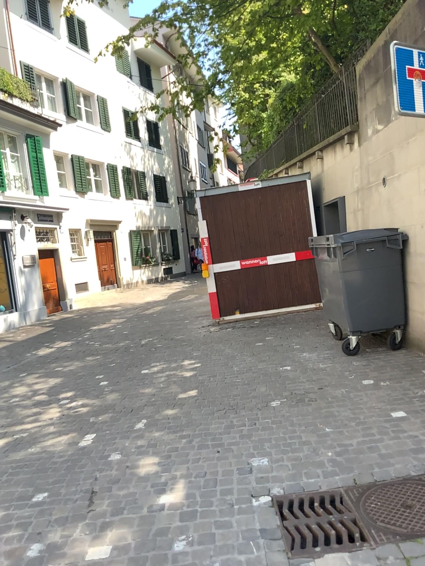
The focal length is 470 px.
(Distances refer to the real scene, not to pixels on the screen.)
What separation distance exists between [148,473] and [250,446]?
70 cm

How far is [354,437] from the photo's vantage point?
3133mm

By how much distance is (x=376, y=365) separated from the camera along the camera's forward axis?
460 cm

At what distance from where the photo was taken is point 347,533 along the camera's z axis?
7.19 ft

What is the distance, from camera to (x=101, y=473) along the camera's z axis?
3.09 m

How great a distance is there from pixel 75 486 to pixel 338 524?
1.62 metres

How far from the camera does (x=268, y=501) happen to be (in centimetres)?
252

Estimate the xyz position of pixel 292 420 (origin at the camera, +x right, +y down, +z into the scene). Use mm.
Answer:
(596, 1050, 3566)

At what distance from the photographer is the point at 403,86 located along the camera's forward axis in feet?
12.2

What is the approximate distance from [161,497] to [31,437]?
1744 millimetres

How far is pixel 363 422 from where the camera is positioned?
334 cm

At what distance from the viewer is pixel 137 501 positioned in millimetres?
2670

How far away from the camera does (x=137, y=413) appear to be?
419cm

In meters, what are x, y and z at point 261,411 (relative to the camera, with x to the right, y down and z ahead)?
(0.39, 1.06, 3.84)

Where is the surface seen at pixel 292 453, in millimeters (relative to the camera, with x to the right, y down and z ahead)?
(508, 1109, 3041)
